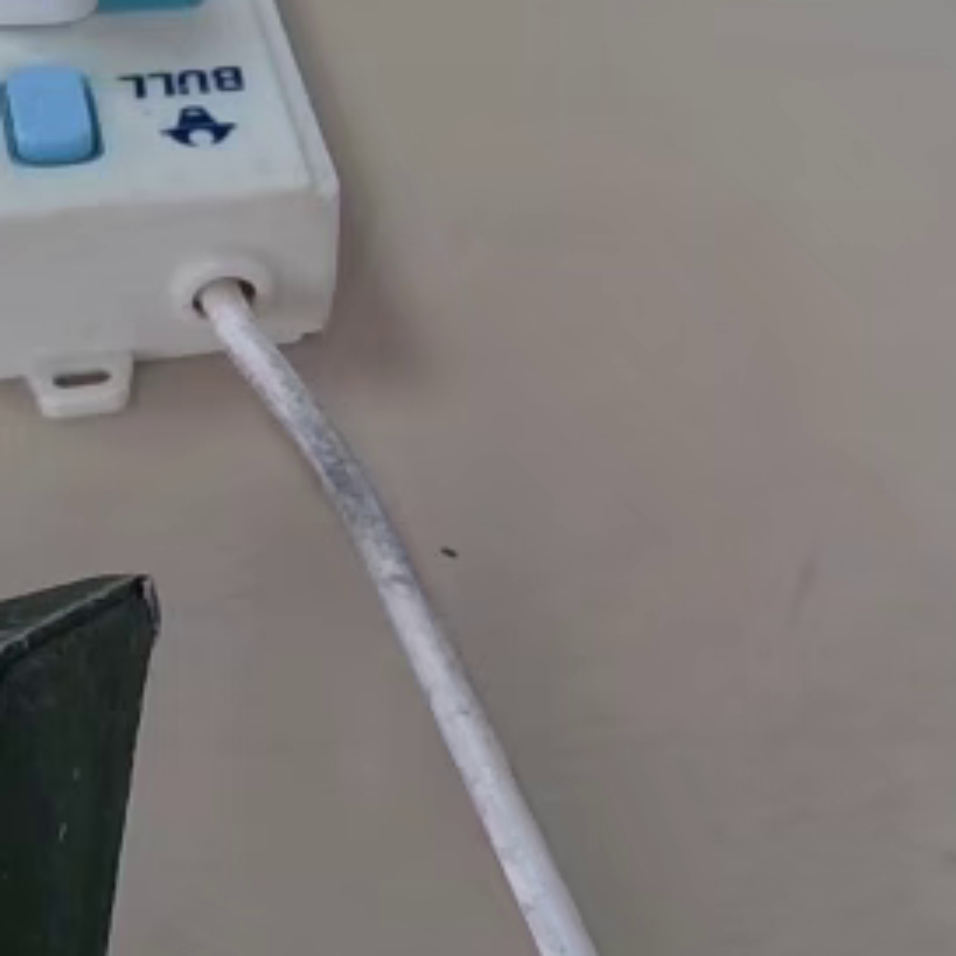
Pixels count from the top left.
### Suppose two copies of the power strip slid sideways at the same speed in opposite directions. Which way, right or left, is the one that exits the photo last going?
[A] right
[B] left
[A] right

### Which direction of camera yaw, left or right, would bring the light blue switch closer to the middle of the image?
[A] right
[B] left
[B] left

